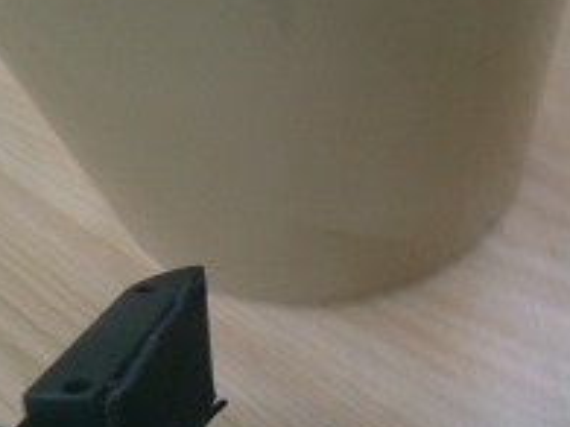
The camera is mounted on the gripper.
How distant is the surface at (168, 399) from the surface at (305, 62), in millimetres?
approx. 60 millimetres
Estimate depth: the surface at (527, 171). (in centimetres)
approx. 19.0 centimetres
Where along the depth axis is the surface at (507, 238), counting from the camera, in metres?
approx. 0.175 metres
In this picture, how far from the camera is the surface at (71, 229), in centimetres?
approx. 20.0 centimetres
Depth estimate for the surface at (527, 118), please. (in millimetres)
approx. 154 millimetres
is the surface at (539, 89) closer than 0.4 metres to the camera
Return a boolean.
true
